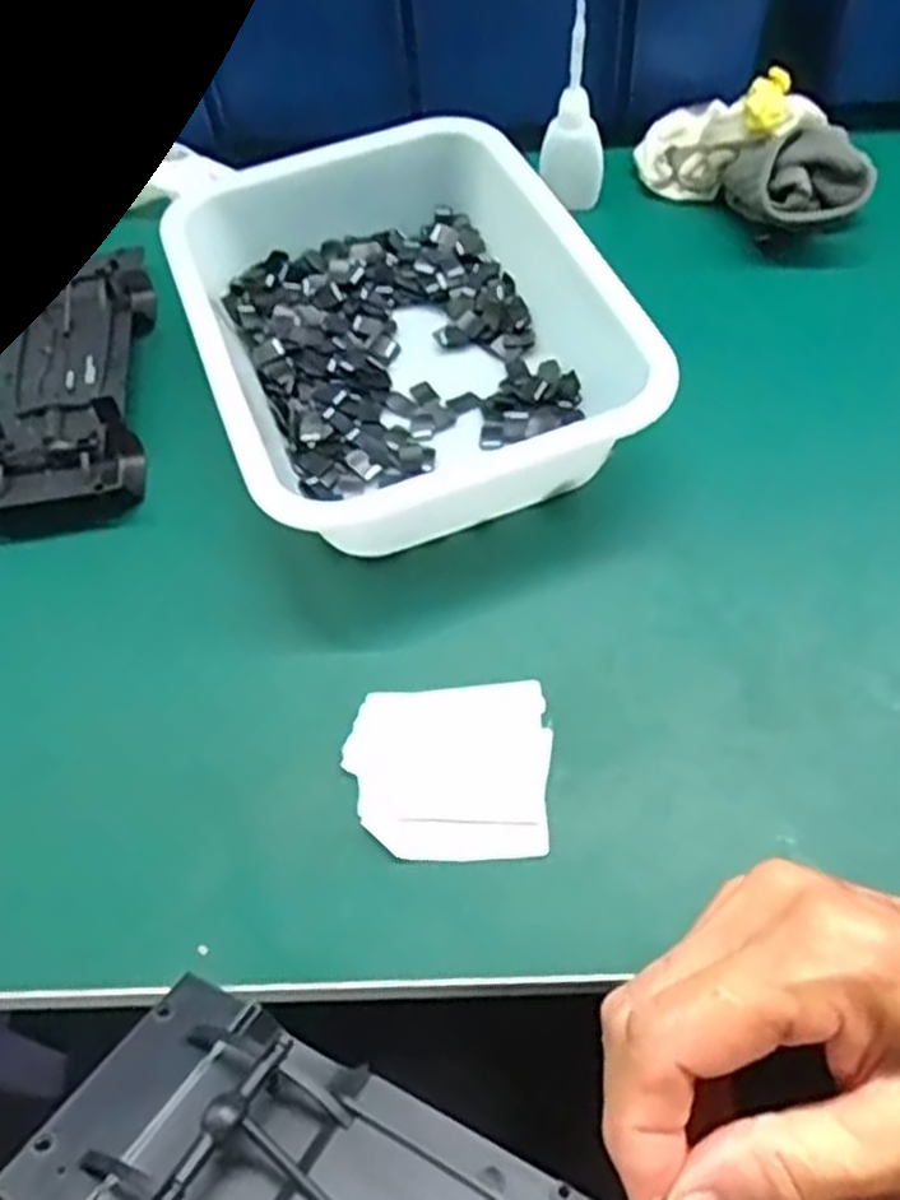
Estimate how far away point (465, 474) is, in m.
0.434
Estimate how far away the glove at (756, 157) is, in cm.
53.1
